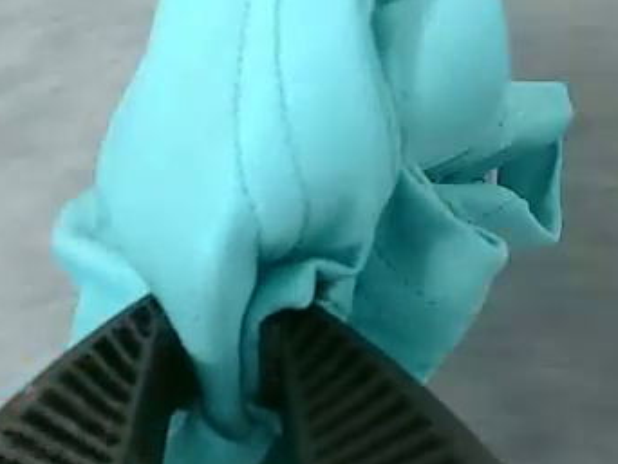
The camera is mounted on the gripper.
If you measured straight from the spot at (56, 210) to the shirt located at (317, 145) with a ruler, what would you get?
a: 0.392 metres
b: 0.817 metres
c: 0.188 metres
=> c
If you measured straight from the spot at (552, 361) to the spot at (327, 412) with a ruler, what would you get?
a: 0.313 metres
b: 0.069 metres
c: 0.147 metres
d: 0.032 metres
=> c
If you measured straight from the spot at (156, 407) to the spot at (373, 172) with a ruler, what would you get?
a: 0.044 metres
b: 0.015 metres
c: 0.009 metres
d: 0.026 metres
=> a
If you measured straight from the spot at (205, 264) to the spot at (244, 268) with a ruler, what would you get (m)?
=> 0.006 metres.
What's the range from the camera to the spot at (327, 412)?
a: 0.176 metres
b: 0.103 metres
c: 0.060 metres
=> b
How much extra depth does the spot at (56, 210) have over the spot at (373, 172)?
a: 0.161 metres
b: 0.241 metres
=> a
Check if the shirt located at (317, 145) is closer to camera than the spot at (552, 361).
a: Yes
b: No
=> a
